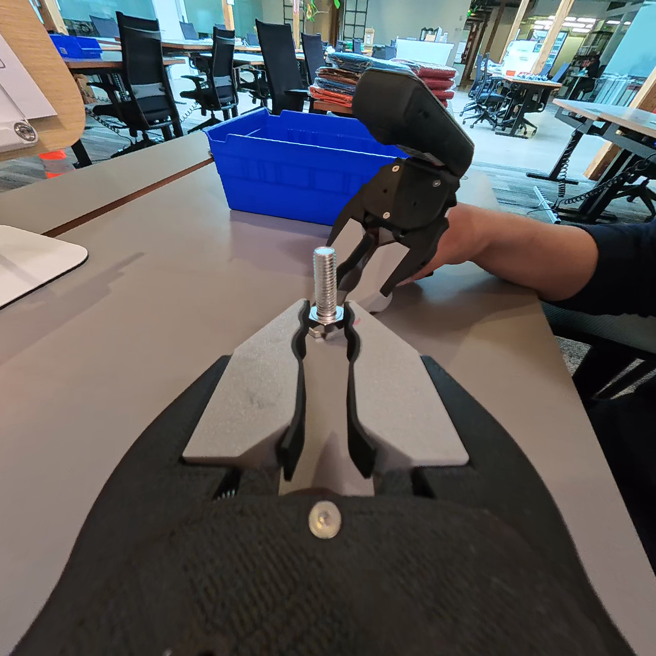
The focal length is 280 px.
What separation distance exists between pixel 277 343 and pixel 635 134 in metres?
3.017

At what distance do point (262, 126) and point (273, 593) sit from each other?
0.609m

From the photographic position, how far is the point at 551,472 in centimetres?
18.3

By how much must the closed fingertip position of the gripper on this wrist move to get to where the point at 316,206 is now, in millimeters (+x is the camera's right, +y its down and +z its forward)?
(-16, -157, 238)

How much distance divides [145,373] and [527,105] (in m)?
6.612

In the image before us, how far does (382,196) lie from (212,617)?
0.830ft

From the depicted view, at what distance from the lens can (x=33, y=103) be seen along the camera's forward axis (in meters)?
0.224

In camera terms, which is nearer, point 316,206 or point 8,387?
point 8,387

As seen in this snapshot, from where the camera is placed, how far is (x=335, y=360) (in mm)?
237

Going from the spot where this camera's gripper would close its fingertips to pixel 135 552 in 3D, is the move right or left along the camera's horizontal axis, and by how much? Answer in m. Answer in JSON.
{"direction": "left", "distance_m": 0.031}

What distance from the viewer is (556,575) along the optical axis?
0.047 m

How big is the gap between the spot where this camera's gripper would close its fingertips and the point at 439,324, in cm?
16.9

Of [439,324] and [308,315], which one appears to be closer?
[308,315]

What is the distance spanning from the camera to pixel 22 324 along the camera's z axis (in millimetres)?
240

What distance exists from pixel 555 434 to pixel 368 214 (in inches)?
8.90

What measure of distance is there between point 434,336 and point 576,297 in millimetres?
203

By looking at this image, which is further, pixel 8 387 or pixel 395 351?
pixel 8 387

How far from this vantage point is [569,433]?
8.02 inches

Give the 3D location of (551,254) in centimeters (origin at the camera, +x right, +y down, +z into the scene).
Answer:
(24.1, -8.0, 29.7)

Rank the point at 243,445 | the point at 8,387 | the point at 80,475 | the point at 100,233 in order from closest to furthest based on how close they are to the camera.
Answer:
the point at 243,445 < the point at 80,475 < the point at 8,387 < the point at 100,233

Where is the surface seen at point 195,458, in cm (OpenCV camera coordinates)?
(-3.1, 3.0, 6.4)

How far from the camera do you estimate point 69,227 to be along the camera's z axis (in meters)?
0.357

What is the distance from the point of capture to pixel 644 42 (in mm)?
3815

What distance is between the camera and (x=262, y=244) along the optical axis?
36.2 centimetres

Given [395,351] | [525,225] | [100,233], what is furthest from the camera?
[100,233]

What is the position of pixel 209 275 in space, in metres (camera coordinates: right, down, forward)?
(-0.132, -0.059, 0.308)

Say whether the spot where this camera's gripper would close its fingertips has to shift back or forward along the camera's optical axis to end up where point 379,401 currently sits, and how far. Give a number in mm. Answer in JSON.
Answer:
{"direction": "back", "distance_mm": 74}
